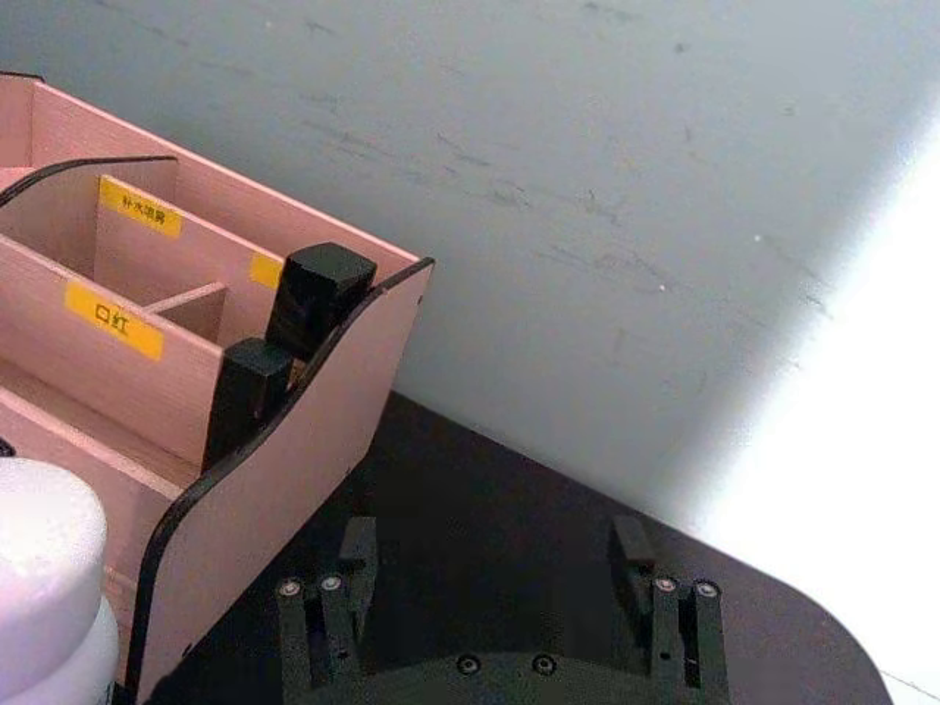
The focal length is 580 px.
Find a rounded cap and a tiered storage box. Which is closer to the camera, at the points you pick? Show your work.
Rounded cap: pixel (46, 586), depth ≈ 9.1 cm
Tiered storage box: pixel (278, 456), depth ≈ 22.3 cm
Compare the depths: 9.1 < 22.3
Answer: rounded cap
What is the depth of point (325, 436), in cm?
26.9
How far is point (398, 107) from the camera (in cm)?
38.8
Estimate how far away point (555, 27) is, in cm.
34.7
